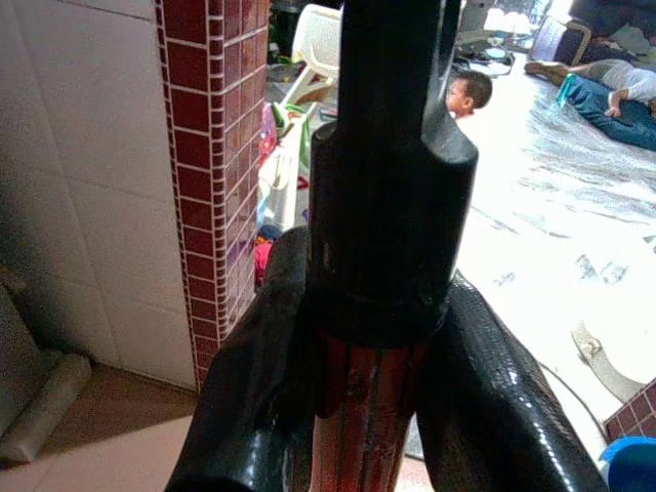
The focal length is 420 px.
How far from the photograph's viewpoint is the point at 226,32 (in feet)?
1.484

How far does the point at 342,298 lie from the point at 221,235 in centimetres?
56.9

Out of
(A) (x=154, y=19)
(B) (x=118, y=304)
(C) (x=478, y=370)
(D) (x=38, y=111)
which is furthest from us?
(B) (x=118, y=304)

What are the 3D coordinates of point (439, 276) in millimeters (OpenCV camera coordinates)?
(15, 5, 59)

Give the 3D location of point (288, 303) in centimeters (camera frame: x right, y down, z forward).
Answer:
(-0.7, 1.0, 6.6)

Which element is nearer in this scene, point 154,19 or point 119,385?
point 154,19

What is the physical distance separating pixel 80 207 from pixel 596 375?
125.9 cm

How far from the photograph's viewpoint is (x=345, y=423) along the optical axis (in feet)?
0.252

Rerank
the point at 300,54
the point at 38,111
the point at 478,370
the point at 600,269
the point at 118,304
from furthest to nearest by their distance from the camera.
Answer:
the point at 600,269
the point at 300,54
the point at 118,304
the point at 38,111
the point at 478,370

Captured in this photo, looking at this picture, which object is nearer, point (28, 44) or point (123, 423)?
point (28, 44)

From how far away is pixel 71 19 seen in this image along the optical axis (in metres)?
0.471

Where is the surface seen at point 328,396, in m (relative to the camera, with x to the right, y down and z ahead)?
(0.000, 0.027, 0.074)

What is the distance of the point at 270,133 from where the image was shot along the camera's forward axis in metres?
0.915

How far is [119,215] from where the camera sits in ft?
2.100

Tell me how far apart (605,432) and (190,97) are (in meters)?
1.135

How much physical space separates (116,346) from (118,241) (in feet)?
1.068

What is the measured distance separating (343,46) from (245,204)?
639 mm

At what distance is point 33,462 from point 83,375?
6.63 inches

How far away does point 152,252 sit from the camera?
669 millimetres

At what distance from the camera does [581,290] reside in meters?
1.378

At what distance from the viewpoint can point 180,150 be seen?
1.735ft

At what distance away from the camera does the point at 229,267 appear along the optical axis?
2.192 ft

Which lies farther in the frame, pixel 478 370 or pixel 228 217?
pixel 228 217
